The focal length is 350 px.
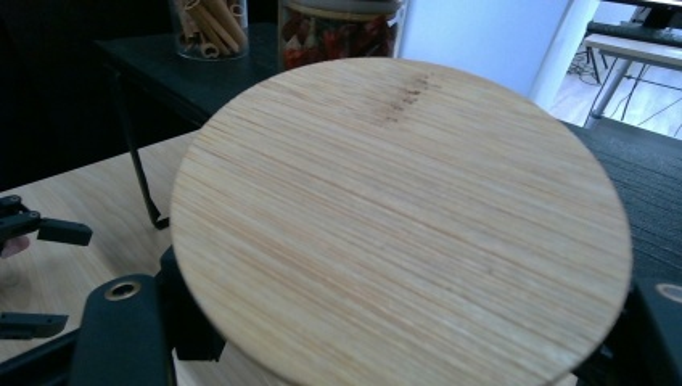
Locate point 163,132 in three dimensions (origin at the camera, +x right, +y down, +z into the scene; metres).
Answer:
(-0.707, -0.239, 1.392)

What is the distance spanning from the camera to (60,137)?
1.13m

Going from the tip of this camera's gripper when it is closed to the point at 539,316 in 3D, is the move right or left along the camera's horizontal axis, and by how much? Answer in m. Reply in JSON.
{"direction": "right", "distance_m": 0.023}

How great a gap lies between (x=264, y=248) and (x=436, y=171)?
0.131ft

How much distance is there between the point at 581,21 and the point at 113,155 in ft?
6.79

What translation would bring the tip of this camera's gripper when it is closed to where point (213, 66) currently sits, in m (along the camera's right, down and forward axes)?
(-0.115, -0.112, 0.179)

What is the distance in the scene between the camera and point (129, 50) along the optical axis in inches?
11.89

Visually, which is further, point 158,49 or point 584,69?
point 584,69

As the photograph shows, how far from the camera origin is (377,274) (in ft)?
0.20

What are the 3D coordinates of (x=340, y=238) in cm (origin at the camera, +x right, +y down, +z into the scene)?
(0.0, 0.9, 6.6)

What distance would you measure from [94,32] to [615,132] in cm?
198.1

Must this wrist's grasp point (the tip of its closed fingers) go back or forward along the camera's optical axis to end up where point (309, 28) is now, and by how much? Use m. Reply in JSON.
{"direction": "forward", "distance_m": 0.050}

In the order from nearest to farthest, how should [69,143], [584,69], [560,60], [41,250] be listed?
1. [41,250]
2. [69,143]
3. [560,60]
4. [584,69]

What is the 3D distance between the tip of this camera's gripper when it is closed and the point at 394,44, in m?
0.10

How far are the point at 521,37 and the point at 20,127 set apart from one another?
6.082 feet

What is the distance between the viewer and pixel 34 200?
0.46 metres

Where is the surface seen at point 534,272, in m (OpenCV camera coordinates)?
(0.034, 0.014, 0.061)

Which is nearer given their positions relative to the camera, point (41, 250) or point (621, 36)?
point (41, 250)

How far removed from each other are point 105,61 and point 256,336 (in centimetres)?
35.4

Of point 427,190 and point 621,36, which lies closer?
point 427,190

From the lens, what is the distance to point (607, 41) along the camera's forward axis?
1.17m

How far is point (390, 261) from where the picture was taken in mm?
63

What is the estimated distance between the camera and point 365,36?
0.16m

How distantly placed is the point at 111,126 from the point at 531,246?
146.4cm

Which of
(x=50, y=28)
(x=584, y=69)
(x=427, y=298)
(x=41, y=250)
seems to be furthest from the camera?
(x=584, y=69)

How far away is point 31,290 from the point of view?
350mm

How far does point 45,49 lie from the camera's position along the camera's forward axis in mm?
997
